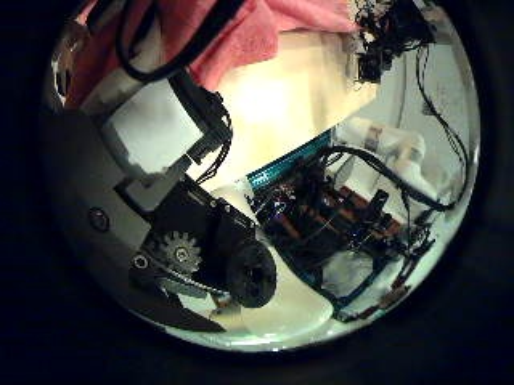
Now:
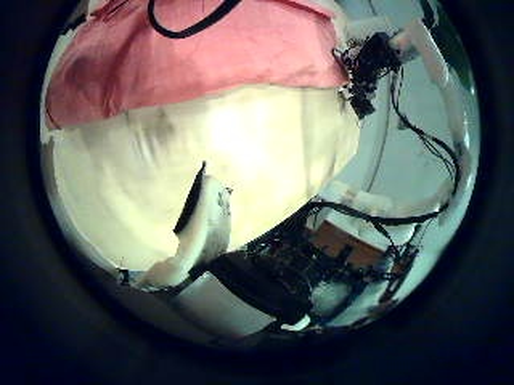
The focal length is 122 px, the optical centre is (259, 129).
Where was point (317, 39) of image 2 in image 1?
out of view
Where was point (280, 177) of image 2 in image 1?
[281, 69]
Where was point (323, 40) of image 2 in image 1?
out of view
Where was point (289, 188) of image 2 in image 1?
[297, 94]
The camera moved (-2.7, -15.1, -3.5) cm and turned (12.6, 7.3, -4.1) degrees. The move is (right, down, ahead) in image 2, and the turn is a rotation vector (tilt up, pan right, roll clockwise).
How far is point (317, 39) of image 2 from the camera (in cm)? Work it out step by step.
Same point in image 1: out of view, so can't triangulate
Depth by eye ≈ 21.8 cm
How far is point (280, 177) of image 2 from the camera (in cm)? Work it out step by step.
Same point in image 1: (281, 69)
Lens distortion: too large to triangulate
Depth by eye ≈ 23.7 cm
